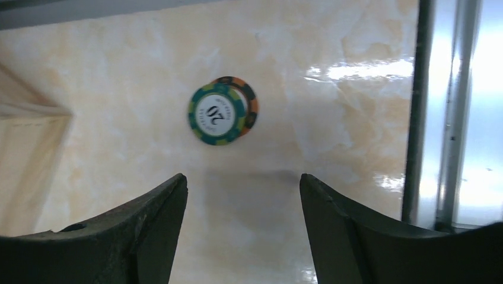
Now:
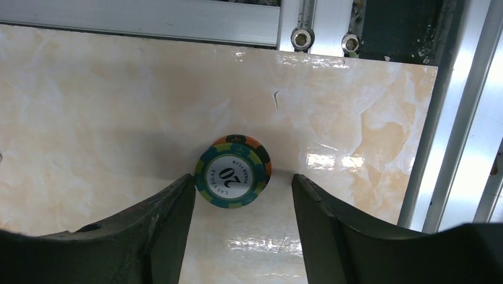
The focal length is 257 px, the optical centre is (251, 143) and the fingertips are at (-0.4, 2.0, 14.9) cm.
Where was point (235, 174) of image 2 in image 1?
[219, 111]
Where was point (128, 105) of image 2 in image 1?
[147, 64]
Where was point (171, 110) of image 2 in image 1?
[176, 63]
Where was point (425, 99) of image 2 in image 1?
[411, 11]
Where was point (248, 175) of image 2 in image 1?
[229, 111]
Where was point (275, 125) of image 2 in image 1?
[260, 63]
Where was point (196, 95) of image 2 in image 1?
[193, 48]
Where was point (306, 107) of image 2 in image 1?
[286, 41]
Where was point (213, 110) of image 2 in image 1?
[207, 58]
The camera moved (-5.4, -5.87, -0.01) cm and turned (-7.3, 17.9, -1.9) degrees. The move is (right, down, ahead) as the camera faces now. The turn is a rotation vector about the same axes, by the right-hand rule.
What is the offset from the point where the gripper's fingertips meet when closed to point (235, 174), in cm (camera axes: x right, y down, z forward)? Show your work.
Same point in image 1: (219, 111)
Lens distortion: small
Without the rotation = (219, 111) rotated by (7.3, -17.9, 1.9) degrees = (131, 69)
Parallax in y = 69 - 174 = -105 px
Pixels from centre = 69 - 143 = -74 px
Depth = (focal length · move down - pixels from centre · move ahead) / parallax = (257 · (-5.87) - (-74) · (-0.01)) / (-105) = (-1508.59 - 0.74) / (-105) = -1509.33 / (-105) = 14.4 cm
Right of the camera = (x - centre x) · depth / focal length = (235 - 251) · 14.4 / 257 = -0.9 cm
Down from the camera = (y - centre y) · depth / focal length = (174 - 143) · 14.4 / 257 = 1.7 cm
Offset = (right, down, depth) - fingertips = (-0.9, 1.7, 14.4) - (-0.4, 2.0, 14.9) = (-0.5, -0.3, -0.5) cm
Would closing now pinch that exact spot? yes
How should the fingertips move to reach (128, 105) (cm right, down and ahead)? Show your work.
Same point in image 1: (147, 64)
Lens distortion: small
Without the rotation = (147, 64) rotated by (7.3, -17.9, 1.9) degrees = (30, -2)
Parallax in y = -2 - 105 = -107 px
Pixels from centre = -2 - 143 = -145 px
Depth = (focal length · move down - pixels from centre · move ahead) / parallax = (257 · (-5.87) - (-145) · (-0.01)) / (-107) = (-1508.59 - 1.45) / (-107) = -1510.04 / (-107) = 14.1 cm
Right of the camera = (x - centre x) · depth / focal length = (128 - 251) · 14.1 / 257 = -6.7 cm
Down from the camera = (y - centre y) · depth / focal length = (105 - 143) · 14.1 / 257 = -2.1 cm
Offset = (right, down, depth) - fingertips = (-6.7, -2.1, 14.1) - (-0.4, 2.0, 14.9) = (-6.3, -4.1, -0.8) cm
Would closing now pinch that exact spot? no
